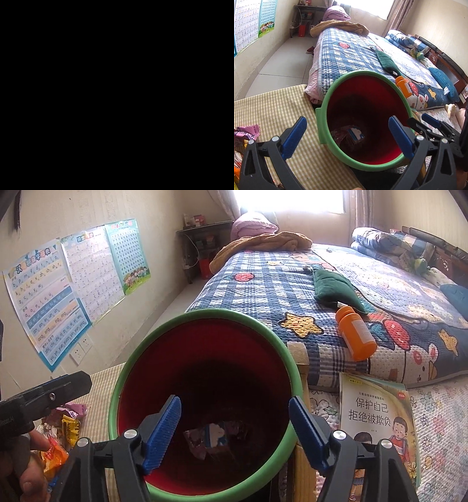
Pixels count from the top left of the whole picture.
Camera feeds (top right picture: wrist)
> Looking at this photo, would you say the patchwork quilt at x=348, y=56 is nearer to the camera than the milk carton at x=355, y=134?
No
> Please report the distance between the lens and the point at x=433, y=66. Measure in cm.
~138 cm
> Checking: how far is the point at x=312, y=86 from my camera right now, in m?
~0.32 m
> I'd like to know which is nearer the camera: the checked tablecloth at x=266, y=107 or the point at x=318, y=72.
The checked tablecloth at x=266, y=107
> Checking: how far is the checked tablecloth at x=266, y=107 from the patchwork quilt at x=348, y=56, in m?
~0.47 m
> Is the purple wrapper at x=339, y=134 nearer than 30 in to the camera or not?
Yes
